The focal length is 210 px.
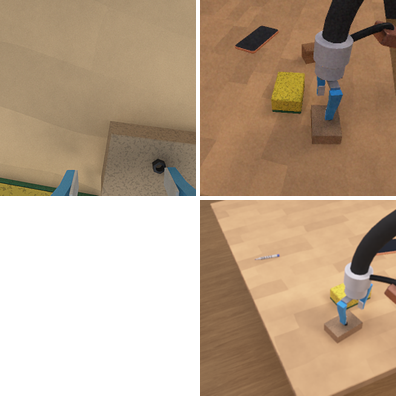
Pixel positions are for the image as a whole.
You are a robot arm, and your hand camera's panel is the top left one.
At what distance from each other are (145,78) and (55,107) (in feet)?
0.268

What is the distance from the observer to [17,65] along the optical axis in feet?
0.583

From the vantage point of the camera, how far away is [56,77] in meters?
0.180

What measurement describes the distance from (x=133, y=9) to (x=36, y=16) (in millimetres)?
75

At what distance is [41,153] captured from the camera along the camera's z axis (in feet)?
0.657

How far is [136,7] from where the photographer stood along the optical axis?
0.163 m

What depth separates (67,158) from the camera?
20.1cm

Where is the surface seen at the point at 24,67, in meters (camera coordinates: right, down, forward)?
(-0.060, -0.025, 0.178)

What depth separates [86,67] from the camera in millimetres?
177

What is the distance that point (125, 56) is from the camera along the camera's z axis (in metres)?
0.174

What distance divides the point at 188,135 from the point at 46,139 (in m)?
0.126

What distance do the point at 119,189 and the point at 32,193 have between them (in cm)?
8.1

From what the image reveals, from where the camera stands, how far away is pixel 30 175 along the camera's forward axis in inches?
8.16

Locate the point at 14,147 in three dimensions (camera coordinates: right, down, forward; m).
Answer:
(-0.077, 0.045, 0.199)
